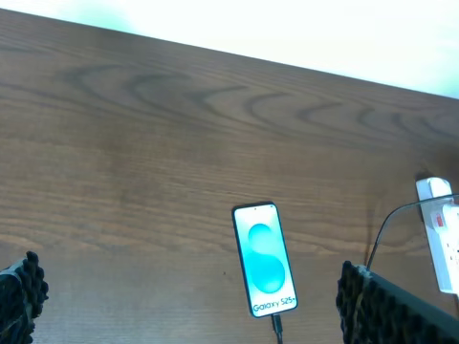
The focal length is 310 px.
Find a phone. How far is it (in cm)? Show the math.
Location: (260, 238)
Endpoints: (253, 203), (274, 312)
Span in pixels = √((274 - 253)² + (312 - 203)²) = 111 px
Actual span ≈ 16.0 cm
Depth = focal length · actual span / span in pixels = 310 · 16.0 / 111 = 44.7 cm
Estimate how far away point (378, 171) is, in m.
0.583
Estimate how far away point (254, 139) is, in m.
0.527
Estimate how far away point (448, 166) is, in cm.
64.1
